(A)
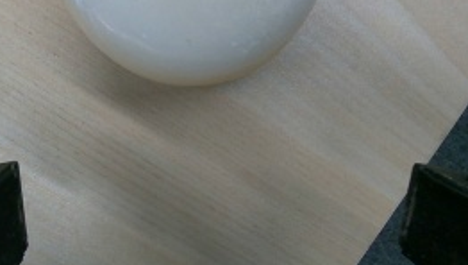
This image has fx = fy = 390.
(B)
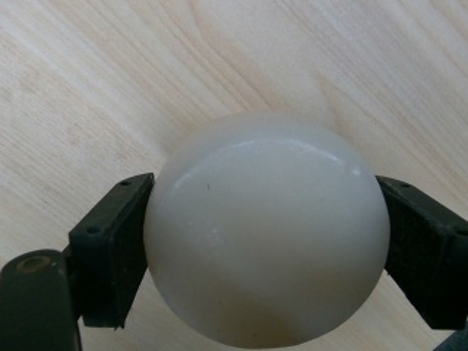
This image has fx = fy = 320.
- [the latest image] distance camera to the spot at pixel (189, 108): 0.129 m.
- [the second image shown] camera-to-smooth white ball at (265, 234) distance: 0.077 m.
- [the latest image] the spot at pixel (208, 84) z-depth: 0.127 m.
